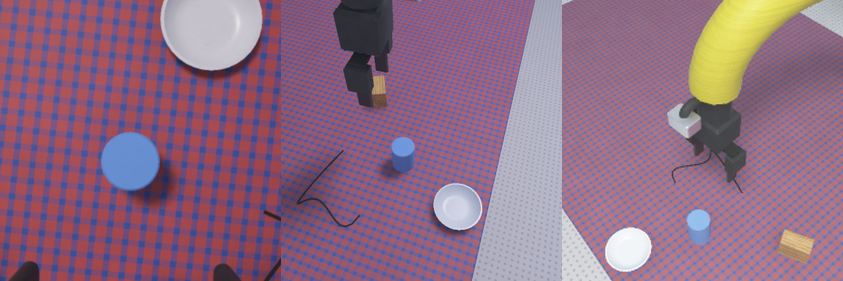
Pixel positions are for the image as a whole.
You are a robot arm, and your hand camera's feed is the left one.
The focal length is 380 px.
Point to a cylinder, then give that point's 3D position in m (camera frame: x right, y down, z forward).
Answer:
(130, 161), at (-0.008, 0.016, 0.297)

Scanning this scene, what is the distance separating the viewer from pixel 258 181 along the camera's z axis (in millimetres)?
370

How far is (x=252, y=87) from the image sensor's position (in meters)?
0.369

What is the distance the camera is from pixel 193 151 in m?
0.366

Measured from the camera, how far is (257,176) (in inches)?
14.54

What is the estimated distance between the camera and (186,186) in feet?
1.199

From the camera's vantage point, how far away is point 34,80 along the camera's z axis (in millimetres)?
357

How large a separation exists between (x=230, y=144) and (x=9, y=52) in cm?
22.6

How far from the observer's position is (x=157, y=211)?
364mm

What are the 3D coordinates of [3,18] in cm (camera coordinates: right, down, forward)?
(-12.9, -11.4, 35.5)

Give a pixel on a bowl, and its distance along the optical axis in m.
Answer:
(211, 29), 0.362 m

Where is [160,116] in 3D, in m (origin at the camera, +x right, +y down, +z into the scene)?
(0.019, -0.022, 0.364)

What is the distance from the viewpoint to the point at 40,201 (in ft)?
1.173
